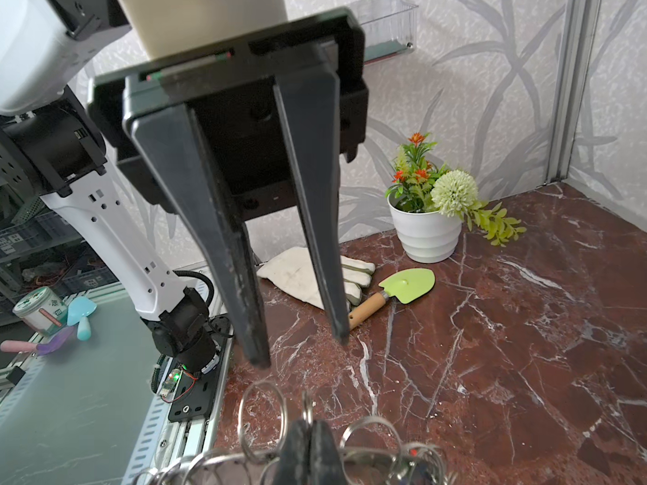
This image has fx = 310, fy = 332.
Input: Tell me the distance from the viewpoint to the spot at pixel column 641, row 82.
a. 53.3 centimeters
b. 26.9 centimeters
Output: a
Input: Estimate the depth separation of the spot at pixel column 606, row 143 relative to the spot at pixel column 196, row 70.
a. 50.9 centimeters
b. 15.5 centimeters
c. 28.1 centimeters
Output: a
Input: Need the farther of the spot at pixel column 497, row 448 and the spot at pixel column 415, row 248 from the camera.
a. the spot at pixel column 497, row 448
b. the spot at pixel column 415, row 248
Output: b
Input: The spot at pixel column 91, row 22 is how far from the camera?
a. 12.3 centimeters
b. 17.8 centimeters
Output: b
Input: Under 100 centimeters from the camera, the spot at pixel column 364, row 152?
a. Yes
b. No
Output: a
